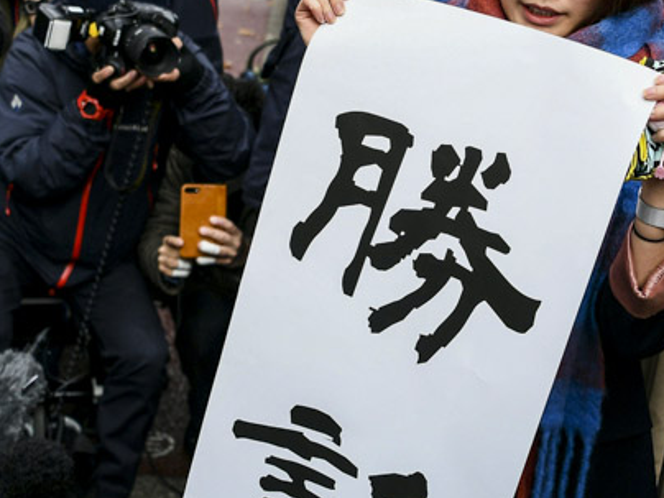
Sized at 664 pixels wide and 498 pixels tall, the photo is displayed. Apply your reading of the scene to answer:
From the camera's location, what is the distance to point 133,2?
318 cm

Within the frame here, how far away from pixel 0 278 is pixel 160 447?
1.10 metres

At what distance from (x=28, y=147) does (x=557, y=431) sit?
2066 mm

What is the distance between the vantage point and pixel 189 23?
13.7ft

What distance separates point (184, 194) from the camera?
10.4ft

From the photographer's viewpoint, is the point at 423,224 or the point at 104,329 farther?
the point at 104,329

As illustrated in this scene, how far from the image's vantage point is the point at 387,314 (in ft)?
5.45

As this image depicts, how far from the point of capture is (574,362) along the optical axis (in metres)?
1.72

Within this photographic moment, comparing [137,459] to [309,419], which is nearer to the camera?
[309,419]

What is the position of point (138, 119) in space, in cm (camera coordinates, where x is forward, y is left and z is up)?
(331, 58, 39)

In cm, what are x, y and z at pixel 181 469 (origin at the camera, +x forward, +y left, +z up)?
(407, 54, -80)

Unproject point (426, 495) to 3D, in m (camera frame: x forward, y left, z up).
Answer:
(1.62, -0.14, -0.35)

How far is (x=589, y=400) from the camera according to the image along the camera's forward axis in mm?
1728

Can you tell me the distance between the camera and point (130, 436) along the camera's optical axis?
338 cm

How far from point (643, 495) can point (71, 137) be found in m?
2.03

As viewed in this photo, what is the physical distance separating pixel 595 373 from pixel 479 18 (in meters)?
0.57

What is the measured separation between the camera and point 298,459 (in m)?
1.75

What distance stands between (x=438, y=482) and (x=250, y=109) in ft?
8.02

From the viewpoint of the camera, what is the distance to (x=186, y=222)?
3139 millimetres

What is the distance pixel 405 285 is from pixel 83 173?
185 centimetres

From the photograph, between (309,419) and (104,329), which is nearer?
(309,419)
